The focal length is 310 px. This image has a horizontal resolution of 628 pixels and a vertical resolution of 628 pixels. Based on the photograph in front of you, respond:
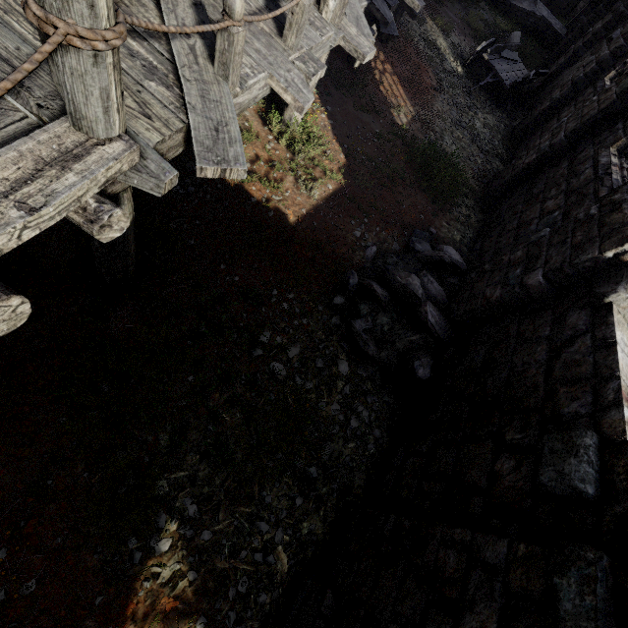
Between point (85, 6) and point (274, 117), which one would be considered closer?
point (85, 6)

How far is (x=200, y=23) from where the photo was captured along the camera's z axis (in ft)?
11.3

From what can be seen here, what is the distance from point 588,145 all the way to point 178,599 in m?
10.5

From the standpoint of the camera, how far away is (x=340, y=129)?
300 inches

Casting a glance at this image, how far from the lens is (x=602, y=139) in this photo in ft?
21.3

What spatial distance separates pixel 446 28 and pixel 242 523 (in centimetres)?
1779

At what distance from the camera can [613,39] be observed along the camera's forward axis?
9708 millimetres

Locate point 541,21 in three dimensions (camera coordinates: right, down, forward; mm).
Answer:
(12844, -16582, 17800)

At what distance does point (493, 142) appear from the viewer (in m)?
10.9

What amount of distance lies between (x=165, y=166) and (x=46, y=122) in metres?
0.83

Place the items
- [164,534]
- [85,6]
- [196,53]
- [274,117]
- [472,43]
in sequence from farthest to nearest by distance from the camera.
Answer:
[472,43], [274,117], [164,534], [196,53], [85,6]

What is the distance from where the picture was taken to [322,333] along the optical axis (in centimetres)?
534

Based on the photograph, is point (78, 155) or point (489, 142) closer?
point (78, 155)

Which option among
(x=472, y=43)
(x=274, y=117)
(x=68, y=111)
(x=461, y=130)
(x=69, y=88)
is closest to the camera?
(x=69, y=88)

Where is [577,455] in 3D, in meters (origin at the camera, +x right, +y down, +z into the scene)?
(2.26, 1.21, 2.70)

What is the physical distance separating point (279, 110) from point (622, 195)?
6.24 meters

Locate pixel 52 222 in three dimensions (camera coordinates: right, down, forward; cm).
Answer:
(-182, -64, 218)

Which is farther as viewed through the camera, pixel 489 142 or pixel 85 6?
pixel 489 142

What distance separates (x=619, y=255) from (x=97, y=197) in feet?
18.0

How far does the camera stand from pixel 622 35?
9208 millimetres

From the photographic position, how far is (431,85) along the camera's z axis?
1055 centimetres

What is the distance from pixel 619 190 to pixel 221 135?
19.7 ft

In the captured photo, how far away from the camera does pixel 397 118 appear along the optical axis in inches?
351
